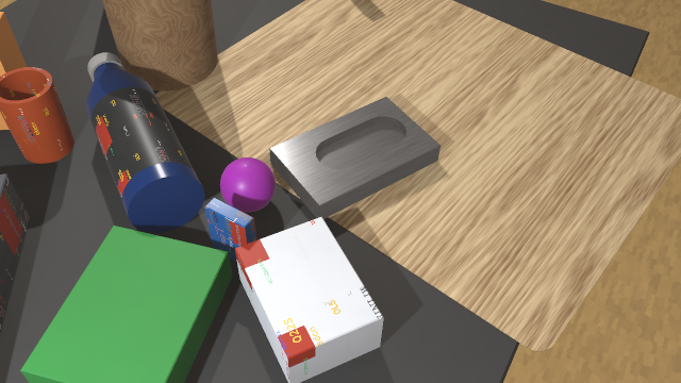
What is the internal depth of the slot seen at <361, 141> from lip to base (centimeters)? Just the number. 0.8
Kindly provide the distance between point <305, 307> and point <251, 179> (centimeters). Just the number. 12.0
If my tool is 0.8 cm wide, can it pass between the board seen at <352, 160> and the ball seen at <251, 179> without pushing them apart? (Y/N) Y
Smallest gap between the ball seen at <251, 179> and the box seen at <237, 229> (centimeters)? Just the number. 2.1
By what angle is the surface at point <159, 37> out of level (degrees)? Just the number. 89
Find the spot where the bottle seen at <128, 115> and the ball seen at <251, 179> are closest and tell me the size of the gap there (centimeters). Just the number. 1.3
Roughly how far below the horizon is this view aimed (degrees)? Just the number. 48
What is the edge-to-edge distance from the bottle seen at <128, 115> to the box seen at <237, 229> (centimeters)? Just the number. 2.7
